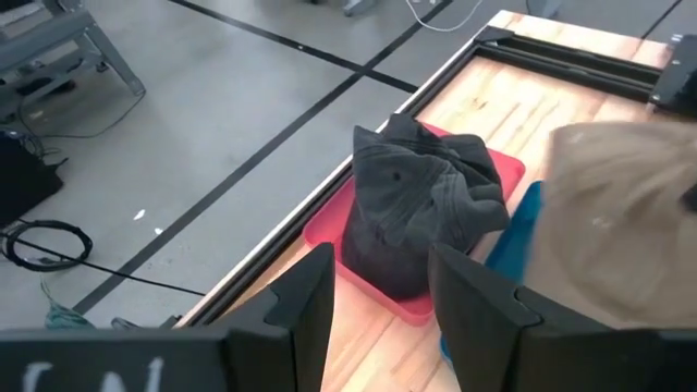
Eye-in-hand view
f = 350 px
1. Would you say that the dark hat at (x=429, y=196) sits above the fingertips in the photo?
Yes
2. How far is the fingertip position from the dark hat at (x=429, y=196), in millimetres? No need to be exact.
Roughly 295 mm
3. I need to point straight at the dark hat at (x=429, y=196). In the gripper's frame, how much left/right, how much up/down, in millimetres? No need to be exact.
76 mm to the right, then 76 mm down
